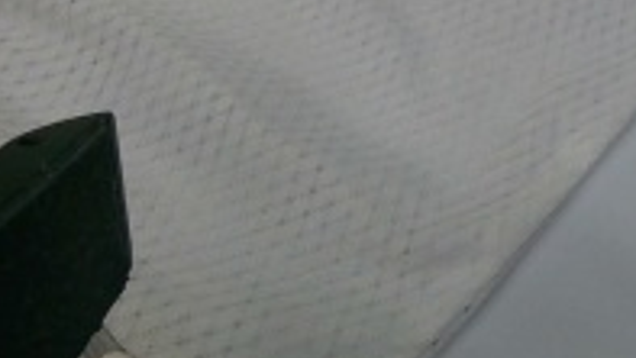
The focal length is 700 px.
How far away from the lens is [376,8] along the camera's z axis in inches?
9.54

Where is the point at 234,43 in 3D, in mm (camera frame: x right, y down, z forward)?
(-28, -46, 237)

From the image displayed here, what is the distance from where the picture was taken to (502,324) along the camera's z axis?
195mm

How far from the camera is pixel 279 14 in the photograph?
0.794ft

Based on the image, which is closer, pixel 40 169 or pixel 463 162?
pixel 40 169

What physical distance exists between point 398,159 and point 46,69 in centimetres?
11.9

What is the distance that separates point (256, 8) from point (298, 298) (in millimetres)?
103

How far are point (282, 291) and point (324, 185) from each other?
34 millimetres

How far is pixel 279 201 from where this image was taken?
0.213 m

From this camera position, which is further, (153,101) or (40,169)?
(153,101)

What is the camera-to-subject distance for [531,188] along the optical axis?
21.1 centimetres

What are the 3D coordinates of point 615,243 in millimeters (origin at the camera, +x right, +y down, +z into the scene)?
(90, 20, 206)

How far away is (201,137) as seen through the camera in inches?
8.76

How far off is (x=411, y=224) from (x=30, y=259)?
0.143 meters

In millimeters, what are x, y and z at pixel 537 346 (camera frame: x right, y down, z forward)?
(61, 46, 193)

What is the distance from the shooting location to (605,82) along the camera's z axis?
22.6cm

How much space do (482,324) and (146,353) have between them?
90 mm

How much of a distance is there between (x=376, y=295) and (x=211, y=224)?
0.052m

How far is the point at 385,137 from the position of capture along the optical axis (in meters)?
0.220

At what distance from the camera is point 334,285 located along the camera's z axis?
201 millimetres
